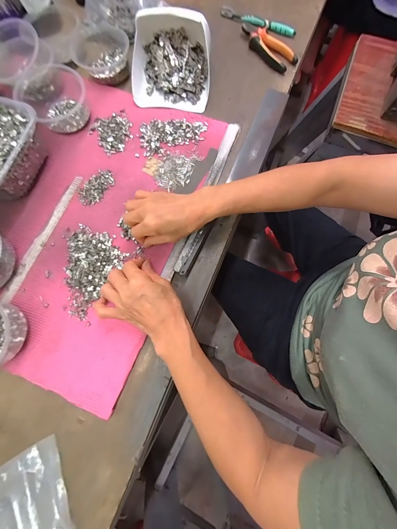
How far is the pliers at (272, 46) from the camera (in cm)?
52.5
